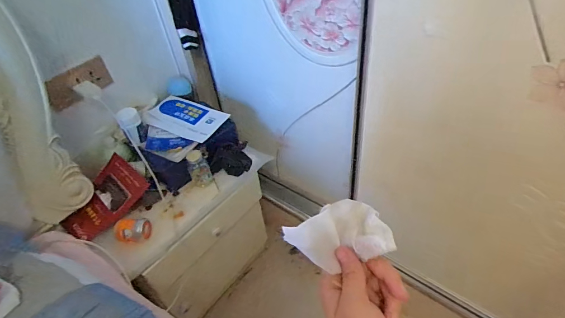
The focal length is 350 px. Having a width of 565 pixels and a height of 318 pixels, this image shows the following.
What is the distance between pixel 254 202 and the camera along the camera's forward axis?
103.7cm

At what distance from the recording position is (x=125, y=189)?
33.77 inches

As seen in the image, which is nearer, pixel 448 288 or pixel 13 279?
pixel 13 279

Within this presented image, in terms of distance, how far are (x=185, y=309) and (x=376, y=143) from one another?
65.9cm

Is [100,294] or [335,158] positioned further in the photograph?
[335,158]

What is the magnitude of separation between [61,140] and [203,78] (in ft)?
1.453

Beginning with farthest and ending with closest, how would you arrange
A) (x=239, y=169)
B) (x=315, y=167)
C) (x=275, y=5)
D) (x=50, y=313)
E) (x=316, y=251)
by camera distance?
(x=315, y=167), (x=239, y=169), (x=275, y=5), (x=50, y=313), (x=316, y=251)

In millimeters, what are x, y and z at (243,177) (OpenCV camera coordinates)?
(-109, 50, 961)

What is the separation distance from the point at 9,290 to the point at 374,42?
68.0cm

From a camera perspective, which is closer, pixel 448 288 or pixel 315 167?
pixel 448 288

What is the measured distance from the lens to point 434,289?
889 millimetres

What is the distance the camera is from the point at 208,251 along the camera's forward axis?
94.0cm

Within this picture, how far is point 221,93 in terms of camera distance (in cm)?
111.8

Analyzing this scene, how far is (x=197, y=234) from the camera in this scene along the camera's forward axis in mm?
873

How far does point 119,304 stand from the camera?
552mm

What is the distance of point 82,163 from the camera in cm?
82.9

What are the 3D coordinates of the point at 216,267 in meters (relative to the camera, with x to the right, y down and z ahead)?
(-0.190, 0.311, 0.994)

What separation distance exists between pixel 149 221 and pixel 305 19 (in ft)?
1.894

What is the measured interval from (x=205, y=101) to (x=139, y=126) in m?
0.284

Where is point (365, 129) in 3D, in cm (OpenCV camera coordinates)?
(17.5, -6.3, 72.7)

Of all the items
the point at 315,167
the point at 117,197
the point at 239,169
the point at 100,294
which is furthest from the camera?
the point at 315,167

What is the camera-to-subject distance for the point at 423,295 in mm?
892

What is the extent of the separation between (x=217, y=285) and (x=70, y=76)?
67.6 cm
